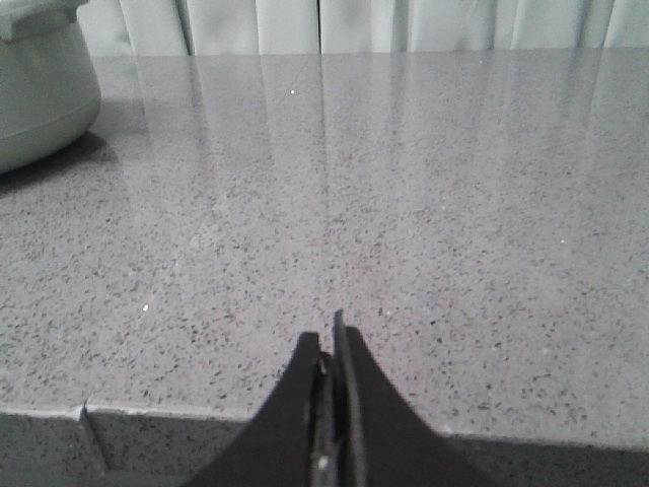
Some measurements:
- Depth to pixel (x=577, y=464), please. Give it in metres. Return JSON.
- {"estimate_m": 0.173}
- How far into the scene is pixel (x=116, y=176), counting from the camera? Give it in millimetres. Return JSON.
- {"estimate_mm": 380}
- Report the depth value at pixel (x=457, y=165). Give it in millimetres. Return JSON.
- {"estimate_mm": 371}
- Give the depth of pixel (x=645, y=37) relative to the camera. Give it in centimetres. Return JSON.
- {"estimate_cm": 68.0}
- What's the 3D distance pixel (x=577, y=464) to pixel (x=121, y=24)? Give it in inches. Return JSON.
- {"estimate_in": 31.0}
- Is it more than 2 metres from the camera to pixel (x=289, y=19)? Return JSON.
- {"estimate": false}
